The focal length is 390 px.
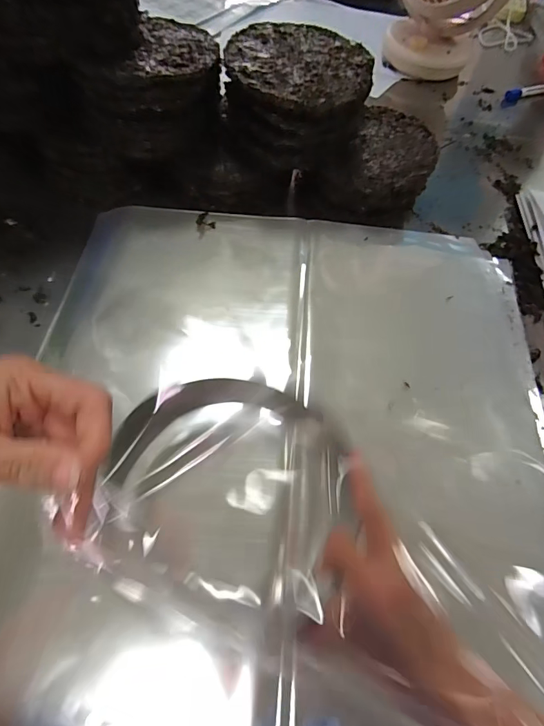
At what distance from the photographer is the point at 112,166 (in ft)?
1.86

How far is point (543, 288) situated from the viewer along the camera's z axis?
1.905 feet

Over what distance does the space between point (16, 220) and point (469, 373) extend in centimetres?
68.7

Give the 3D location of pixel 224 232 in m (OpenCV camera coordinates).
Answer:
(-0.070, -0.192, 0.575)

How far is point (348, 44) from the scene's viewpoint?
1.789 feet

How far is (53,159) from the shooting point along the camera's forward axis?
0.58m

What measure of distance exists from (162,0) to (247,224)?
81.2 cm

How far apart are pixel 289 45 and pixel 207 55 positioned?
0.11 metres

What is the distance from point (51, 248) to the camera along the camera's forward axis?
1.935 feet

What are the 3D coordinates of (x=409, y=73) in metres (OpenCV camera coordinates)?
(0.304, -0.639, 0.862)

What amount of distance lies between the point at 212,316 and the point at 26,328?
241mm

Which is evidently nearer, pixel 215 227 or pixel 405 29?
pixel 215 227

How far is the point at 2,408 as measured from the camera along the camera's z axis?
0.623ft

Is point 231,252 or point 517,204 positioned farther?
point 517,204

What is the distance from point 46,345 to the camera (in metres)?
0.49

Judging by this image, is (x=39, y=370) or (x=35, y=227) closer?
(x=39, y=370)

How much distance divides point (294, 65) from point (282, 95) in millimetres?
69

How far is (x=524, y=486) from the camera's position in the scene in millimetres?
403

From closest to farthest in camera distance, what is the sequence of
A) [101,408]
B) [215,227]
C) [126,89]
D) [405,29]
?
[101,408] → [126,89] → [215,227] → [405,29]

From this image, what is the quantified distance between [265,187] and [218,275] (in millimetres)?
171

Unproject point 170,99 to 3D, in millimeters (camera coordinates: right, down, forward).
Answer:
(-125, -325, 482)

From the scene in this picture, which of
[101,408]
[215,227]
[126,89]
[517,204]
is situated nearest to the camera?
[101,408]

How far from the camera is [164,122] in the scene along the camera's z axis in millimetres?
500
